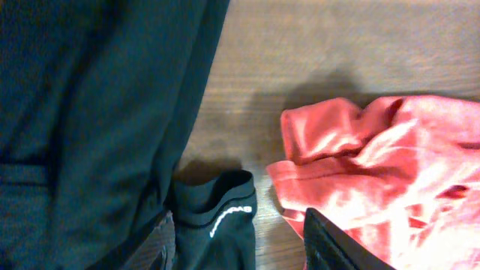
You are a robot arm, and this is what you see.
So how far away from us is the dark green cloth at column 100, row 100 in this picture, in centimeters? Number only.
18.5
